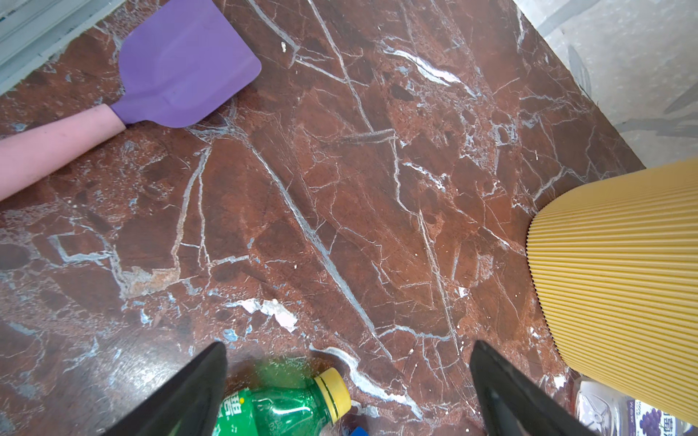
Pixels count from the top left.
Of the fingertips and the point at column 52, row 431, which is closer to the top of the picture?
The fingertips

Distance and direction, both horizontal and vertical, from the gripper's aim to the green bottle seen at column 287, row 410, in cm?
4.0 cm to the left / 9.8 cm down

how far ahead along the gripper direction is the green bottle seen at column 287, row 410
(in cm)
Approx. 3.4 cm

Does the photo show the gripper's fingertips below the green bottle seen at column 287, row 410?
No

